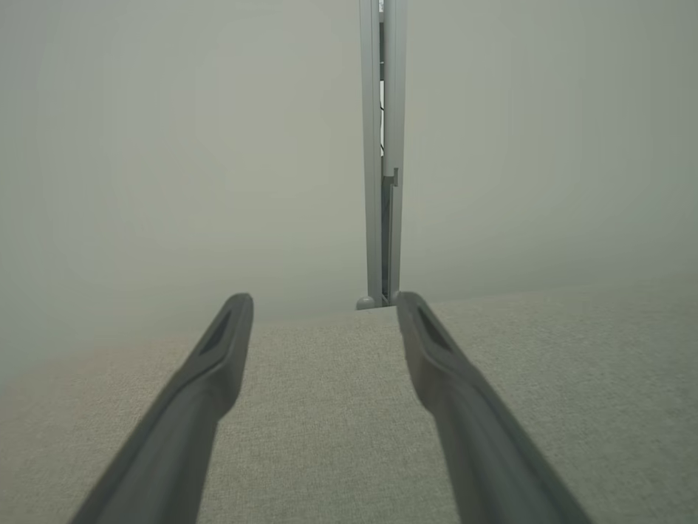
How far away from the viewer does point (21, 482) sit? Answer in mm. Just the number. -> 248
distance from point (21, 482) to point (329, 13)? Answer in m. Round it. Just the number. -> 0.70
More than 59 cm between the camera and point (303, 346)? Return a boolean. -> false
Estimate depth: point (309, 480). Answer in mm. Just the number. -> 241
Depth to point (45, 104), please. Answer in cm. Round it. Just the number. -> 57
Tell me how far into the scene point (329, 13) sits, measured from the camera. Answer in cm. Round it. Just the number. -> 59
